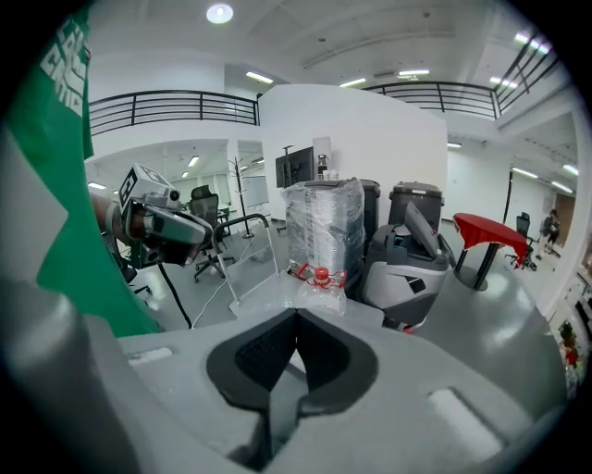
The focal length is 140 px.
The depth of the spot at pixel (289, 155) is 2.65 meters.
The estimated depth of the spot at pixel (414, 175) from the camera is 1.61 meters.
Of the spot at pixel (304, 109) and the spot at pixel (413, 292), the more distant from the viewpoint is the spot at pixel (304, 109).
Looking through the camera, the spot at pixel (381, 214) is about 2.18 meters away.
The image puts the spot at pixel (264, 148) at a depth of 3.54 meters.
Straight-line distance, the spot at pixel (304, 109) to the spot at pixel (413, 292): 3.51 meters.
